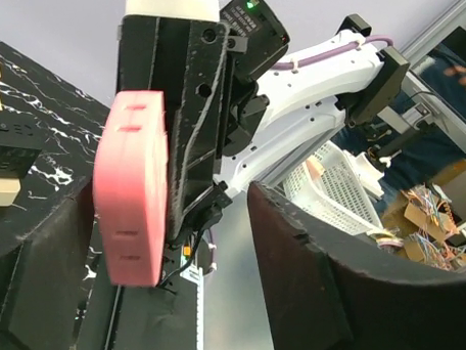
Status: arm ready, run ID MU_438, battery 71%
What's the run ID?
The run ID is MU_438.

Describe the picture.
A tilted close view shows a pinkish-red block by a black upright part, with dark gripper fingers in front, white robot arm parts behind, and a white basket and cardboard boxes at the right.

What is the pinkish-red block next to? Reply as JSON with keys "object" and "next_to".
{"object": "pinkish-red block", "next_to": "black upright part"}

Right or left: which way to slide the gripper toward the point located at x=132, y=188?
left

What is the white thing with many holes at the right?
It is a white plastic basket.

